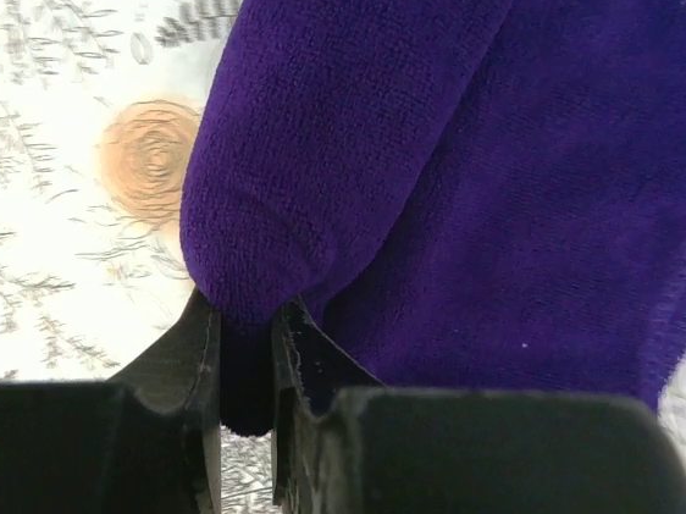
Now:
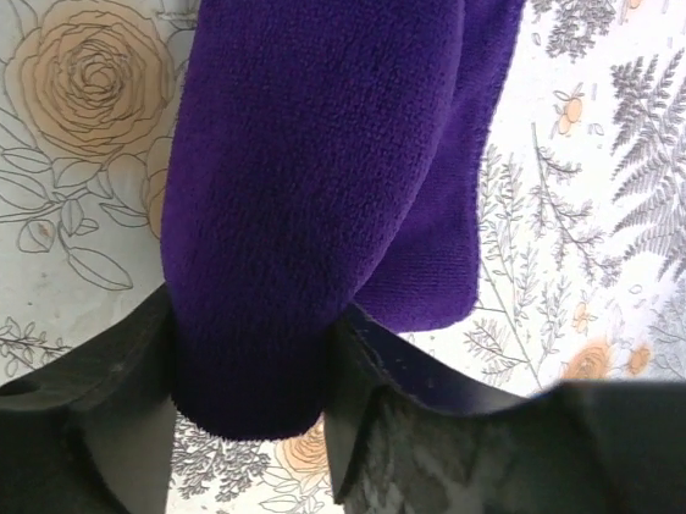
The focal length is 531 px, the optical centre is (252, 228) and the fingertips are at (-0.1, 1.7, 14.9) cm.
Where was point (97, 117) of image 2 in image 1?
[154, 189]
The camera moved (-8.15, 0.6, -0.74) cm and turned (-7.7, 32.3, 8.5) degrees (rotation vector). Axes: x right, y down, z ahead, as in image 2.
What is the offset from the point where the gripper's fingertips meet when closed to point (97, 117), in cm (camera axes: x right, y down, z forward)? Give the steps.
In image 1: (154, 189)
Lens distortion: small
With the camera's turn undone = (154, 189) rotated by (7.7, -32.3, -8.5) degrees = (-260, 137)
Parallax in x = -260 - 97 = -357 px
Pixels from centre = -260 - 252 = -512 px
Depth = (focal length * move right - pixels from centre * move ahead) / parallax = (531 * (-8.15) - (-512) * (-0.74)) / (-357) = (-4327.65 - 378.88) / (-357) = -4706.53 / (-357) = 13.2 cm
Right of the camera = (x - centre x) * depth / focal length = (97 - 252) * 13.2 / 531 = -3.9 cm
Down from the camera = (y - centre y) * depth / focal length = (117 - 228) * 13.2 / 531 = -2.8 cm
Offset = (right, down, depth) - fingertips = (-3.9, -2.8, 13.2) - (-0.1, 1.7, 14.9) = (-3.8, -4.5, -1.7) cm
Between the fingers? no
